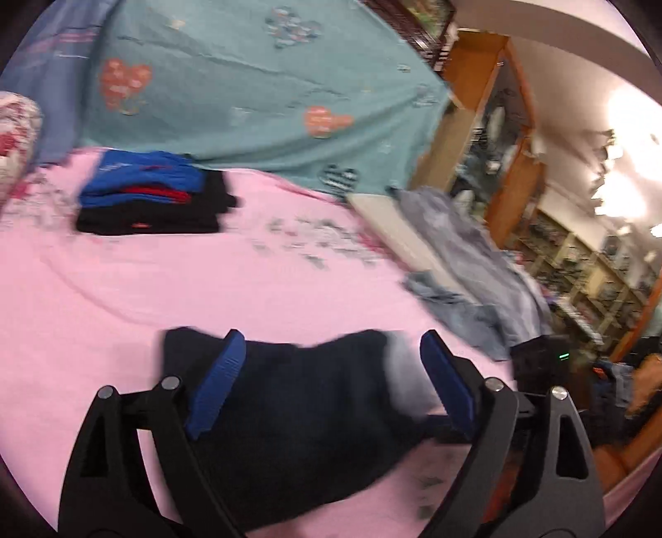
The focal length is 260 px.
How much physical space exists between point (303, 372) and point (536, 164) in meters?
3.039

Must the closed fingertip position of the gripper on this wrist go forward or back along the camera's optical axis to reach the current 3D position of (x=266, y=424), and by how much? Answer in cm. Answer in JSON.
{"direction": "forward", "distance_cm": 2.5}

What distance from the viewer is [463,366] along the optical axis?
0.264ft

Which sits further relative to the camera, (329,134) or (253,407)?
(329,134)

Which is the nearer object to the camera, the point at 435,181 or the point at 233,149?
the point at 233,149

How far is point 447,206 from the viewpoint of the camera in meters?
0.764

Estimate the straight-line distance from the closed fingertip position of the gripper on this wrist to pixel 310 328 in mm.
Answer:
213

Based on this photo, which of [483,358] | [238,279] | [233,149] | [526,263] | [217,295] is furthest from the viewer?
[526,263]

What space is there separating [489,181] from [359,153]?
67.66 inches

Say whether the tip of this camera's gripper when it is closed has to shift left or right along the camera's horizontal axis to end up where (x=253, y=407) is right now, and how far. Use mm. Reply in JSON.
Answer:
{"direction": "left", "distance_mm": 57}

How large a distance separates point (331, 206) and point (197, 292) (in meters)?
0.556

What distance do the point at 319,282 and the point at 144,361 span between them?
0.310 meters

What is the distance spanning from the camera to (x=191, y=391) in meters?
0.068

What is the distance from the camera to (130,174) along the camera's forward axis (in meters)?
0.298

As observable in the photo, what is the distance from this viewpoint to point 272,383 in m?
0.180

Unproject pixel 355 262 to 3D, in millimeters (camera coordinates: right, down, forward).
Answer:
(54, -2, 568)

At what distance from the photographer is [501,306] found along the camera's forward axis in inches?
20.10

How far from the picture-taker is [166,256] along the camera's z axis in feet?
1.036

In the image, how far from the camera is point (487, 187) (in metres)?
1.917

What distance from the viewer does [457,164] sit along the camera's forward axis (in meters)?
1.041

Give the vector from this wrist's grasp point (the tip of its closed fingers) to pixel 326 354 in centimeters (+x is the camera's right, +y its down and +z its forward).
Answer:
(-0.4, 4.6, 8.5)

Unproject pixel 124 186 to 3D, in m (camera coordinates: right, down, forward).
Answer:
(-0.327, -0.123, 0.292)

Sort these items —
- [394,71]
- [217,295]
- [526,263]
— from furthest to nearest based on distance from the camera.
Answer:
[526,263] > [394,71] > [217,295]

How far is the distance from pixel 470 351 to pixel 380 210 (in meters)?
0.500

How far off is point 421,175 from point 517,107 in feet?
4.260

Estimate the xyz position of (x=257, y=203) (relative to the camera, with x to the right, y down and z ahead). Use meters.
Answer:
(-0.172, -0.141, 0.571)

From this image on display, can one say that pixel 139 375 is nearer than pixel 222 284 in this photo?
Yes
